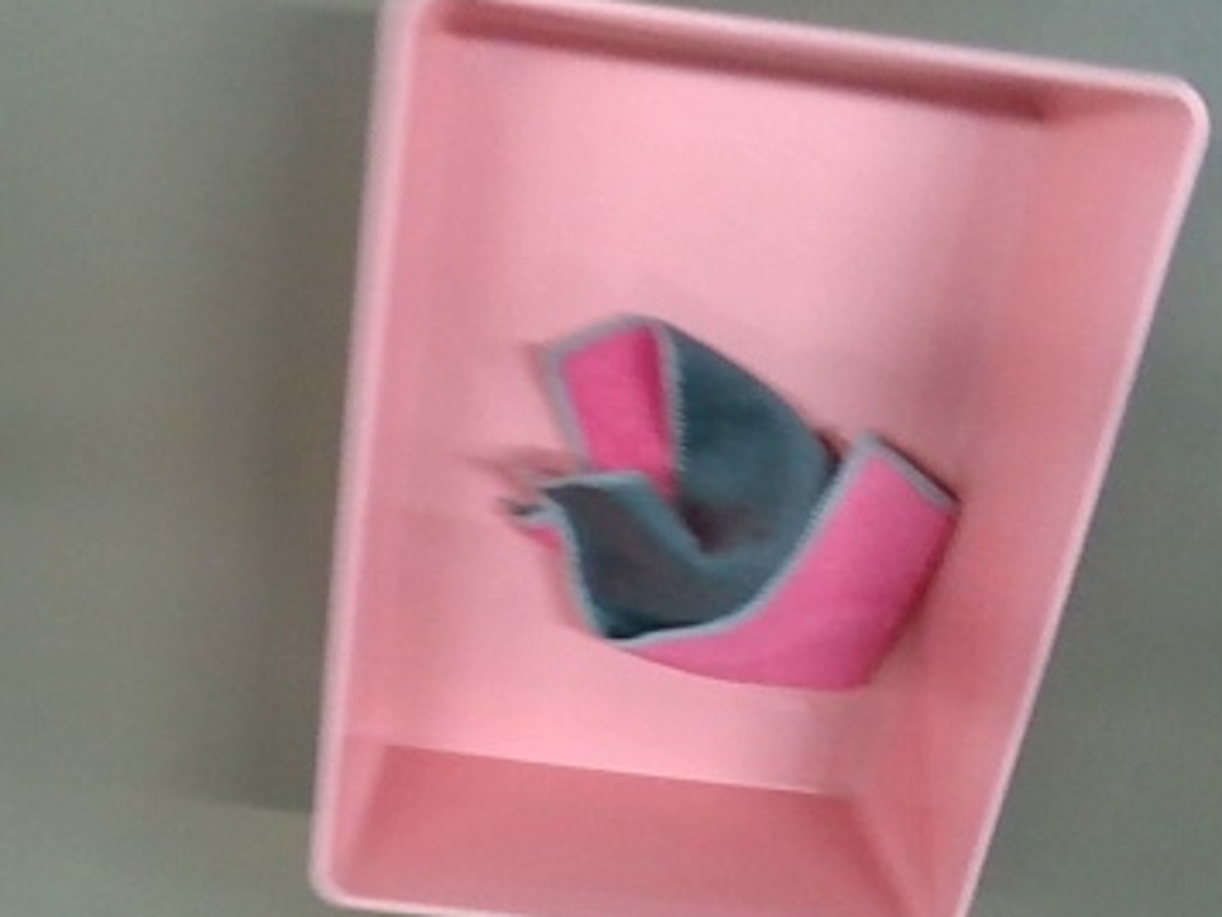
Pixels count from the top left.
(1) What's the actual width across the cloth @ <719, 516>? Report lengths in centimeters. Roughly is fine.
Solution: 16 centimeters
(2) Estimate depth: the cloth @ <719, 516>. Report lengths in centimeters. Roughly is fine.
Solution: 52 centimeters
